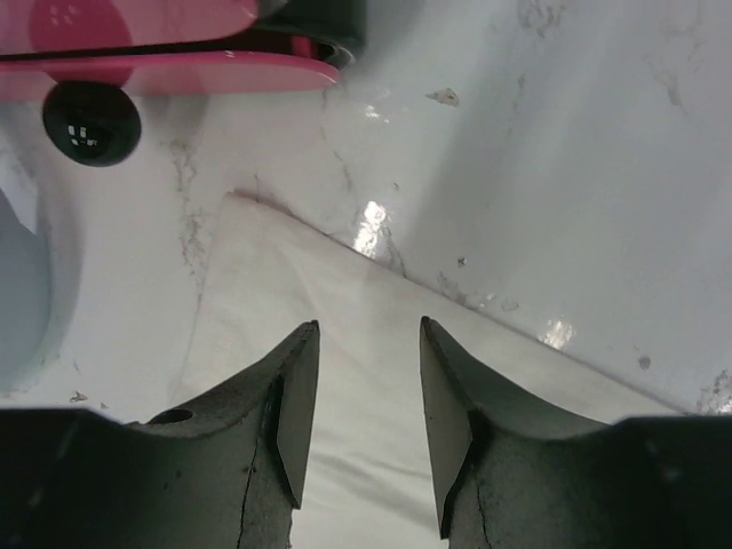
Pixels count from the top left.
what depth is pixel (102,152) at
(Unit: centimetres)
15.9 cm
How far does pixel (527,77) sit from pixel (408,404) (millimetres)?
137 mm
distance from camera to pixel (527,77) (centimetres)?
15.7 cm
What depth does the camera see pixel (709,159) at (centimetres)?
15.1 cm
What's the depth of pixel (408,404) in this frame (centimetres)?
19.5 cm
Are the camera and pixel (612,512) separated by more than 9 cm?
No
